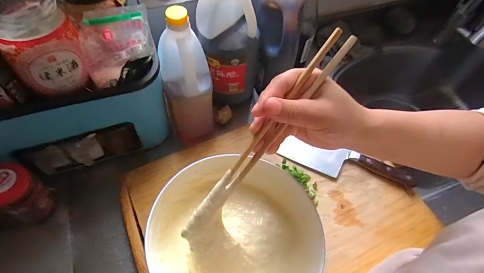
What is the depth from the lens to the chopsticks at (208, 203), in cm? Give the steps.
Opposite edges: (342, 33), (183, 236)
True size across the line of sight ≈ 23.9 cm
Apparent size = sqrt((342 - 183)^2 + (236 - 33)^2) = 258 px
Focal length ≈ 290 px
Depth = focal length * true size / apparent size = 290 * 23.9 / 258 = 26.9 cm
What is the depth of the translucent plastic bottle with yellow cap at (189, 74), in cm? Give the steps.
Opposite edges: (166, 8), (203, 136)
True size across the line of sight ≈ 24.1 cm
Apparent size = sqrt((203 - 166)^2 + (136 - 8)^2) = 133 px
Depth = focal length * true size / apparent size = 290 * 24.1 / 133 = 52.5 cm
